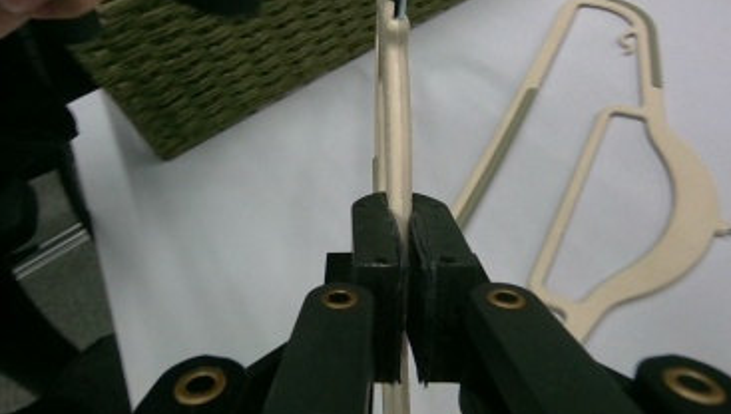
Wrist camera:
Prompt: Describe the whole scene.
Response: A black gripper with brass-coloured rings at its joints holds a thin beige item upright over a white table. A beige plastic hanger lies on the right side of the table, and a green woven basket sits toward the back. Part of a person's hand shows at the upper left.

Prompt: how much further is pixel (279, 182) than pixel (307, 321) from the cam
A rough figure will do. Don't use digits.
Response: twenty-four centimetres

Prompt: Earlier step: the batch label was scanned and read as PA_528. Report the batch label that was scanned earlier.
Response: The batch label scanned earlier was PA_528.

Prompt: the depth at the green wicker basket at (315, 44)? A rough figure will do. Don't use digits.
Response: thirty-five centimetres

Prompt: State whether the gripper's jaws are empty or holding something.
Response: Holding something

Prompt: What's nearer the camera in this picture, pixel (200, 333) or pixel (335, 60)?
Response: pixel (200, 333)

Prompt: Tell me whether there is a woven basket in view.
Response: Yes, there is.

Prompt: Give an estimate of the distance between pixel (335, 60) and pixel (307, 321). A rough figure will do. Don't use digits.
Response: thirty-four centimetres

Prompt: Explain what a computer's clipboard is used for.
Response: A clipboard temporarily holds copied or cut data so it can be pasted elsewhere.

